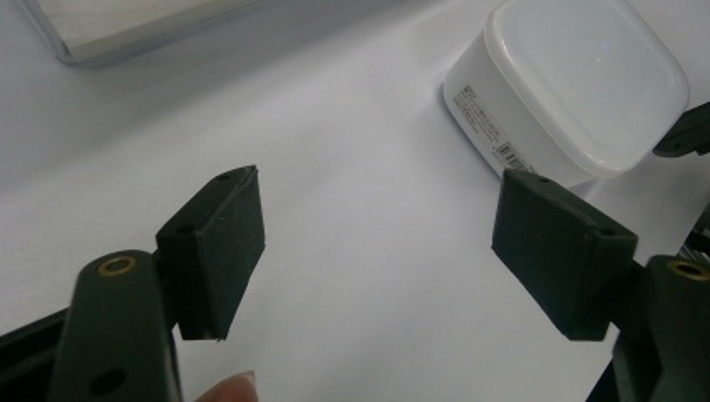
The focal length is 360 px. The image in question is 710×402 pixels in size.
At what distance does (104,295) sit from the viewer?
0.211ft

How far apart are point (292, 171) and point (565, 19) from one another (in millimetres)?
180

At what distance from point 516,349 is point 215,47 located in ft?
0.80

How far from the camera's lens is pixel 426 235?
0.691 feet

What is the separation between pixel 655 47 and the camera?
226 mm

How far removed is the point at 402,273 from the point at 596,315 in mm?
123

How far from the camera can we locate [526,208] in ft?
0.31

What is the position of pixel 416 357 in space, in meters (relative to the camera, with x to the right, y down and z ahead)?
(0.031, 0.080, 0.187)

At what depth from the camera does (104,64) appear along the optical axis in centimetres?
18.3

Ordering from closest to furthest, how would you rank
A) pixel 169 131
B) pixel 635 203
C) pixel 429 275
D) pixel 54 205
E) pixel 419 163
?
pixel 54 205 → pixel 169 131 → pixel 429 275 → pixel 419 163 → pixel 635 203

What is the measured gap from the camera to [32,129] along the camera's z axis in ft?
0.54

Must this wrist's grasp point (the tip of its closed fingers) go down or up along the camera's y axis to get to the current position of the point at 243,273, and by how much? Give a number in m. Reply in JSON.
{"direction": "down", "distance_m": 0.024}

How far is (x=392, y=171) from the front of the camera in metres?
0.22

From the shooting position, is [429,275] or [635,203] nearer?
[429,275]

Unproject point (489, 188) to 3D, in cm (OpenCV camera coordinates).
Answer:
(8.7, -0.8, 23.6)

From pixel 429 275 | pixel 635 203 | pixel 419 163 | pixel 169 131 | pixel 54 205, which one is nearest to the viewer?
pixel 54 205

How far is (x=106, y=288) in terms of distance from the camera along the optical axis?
66 mm

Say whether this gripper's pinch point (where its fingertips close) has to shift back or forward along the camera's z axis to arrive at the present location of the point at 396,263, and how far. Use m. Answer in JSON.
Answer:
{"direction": "forward", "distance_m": 0.092}

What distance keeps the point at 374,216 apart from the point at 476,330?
85mm

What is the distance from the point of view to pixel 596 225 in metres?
0.08

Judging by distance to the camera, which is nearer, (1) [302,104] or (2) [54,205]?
(2) [54,205]

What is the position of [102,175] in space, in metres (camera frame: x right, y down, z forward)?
(-0.117, -0.012, 0.167)

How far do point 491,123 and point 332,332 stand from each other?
150 mm

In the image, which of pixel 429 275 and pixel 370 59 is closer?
pixel 429 275

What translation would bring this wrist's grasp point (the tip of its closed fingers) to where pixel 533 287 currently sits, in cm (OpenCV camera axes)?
(4.1, 2.7, -1.5)

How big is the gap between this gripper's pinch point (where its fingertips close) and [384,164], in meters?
0.11

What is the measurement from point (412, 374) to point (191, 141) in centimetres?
16.3
